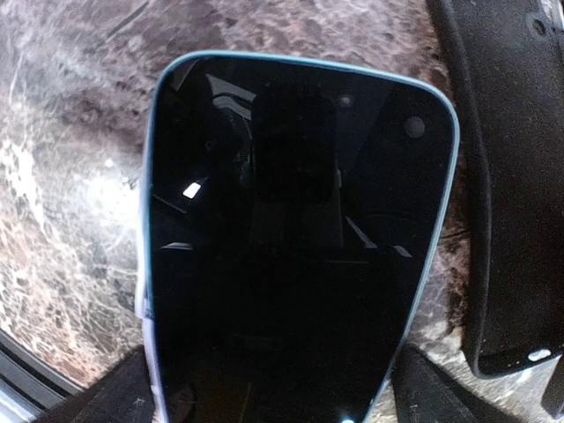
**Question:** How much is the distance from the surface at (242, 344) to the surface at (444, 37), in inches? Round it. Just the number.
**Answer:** 4

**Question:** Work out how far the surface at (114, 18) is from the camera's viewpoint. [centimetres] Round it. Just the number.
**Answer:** 7

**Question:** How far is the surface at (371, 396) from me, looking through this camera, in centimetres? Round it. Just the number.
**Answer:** 9

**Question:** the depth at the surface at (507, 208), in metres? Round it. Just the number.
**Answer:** 0.08

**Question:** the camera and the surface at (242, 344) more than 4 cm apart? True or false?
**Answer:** True.

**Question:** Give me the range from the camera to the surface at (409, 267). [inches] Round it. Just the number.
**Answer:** 3

